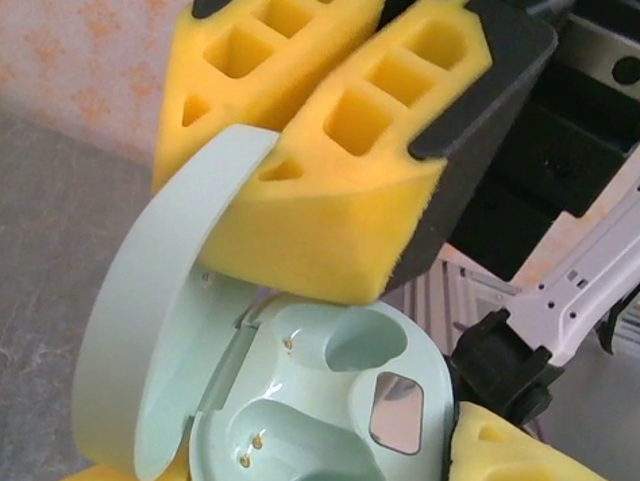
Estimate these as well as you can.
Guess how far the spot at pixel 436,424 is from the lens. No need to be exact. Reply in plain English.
It's about 9 centimeters away.
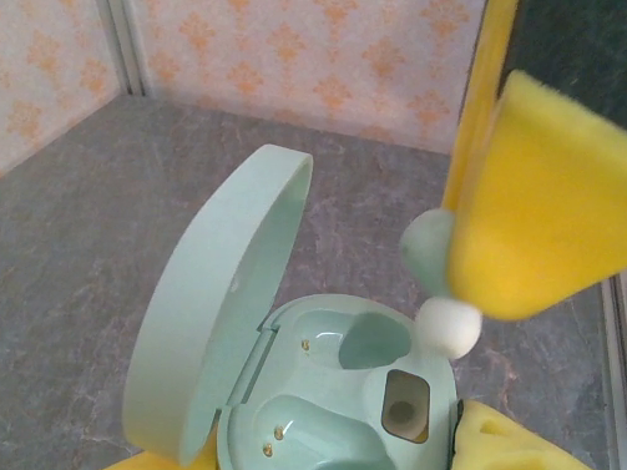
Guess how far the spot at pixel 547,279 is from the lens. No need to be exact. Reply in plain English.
It's about 7 centimeters away.
